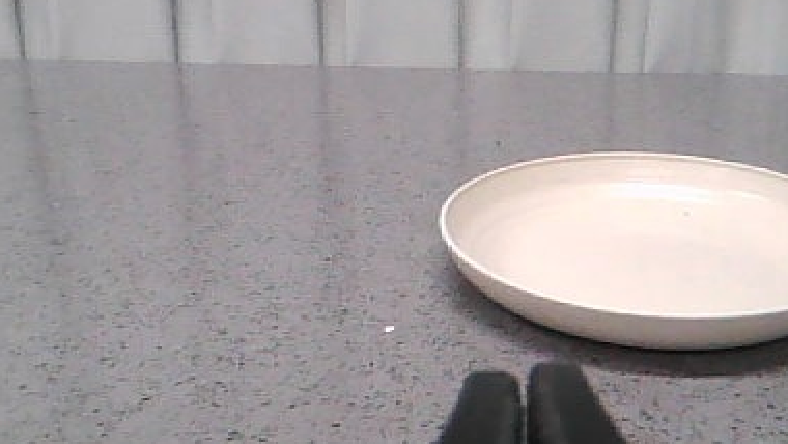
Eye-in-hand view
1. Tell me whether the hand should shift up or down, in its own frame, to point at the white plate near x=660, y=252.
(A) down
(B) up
A
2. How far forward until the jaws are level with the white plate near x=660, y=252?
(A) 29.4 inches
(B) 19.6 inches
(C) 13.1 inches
C
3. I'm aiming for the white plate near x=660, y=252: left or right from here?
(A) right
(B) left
A
